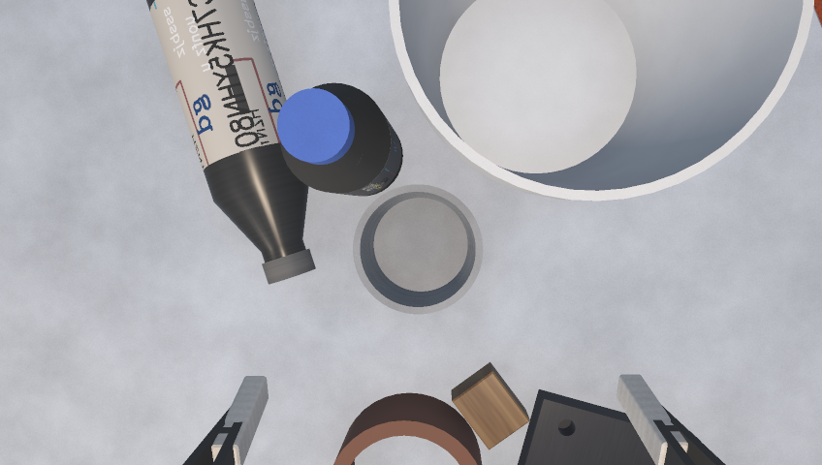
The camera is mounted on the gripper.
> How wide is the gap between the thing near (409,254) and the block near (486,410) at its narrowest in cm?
5
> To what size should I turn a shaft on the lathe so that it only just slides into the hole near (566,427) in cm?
1
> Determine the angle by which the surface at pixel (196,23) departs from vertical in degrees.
85
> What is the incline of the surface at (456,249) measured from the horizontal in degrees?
0
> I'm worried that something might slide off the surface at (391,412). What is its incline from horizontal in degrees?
90
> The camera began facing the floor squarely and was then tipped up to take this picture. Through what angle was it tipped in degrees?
4
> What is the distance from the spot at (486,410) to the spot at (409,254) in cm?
11
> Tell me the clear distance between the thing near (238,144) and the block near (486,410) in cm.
12
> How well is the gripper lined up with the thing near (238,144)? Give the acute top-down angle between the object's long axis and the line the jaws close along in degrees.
72
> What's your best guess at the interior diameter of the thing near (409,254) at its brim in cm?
7
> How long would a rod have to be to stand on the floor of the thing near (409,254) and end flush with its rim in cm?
4
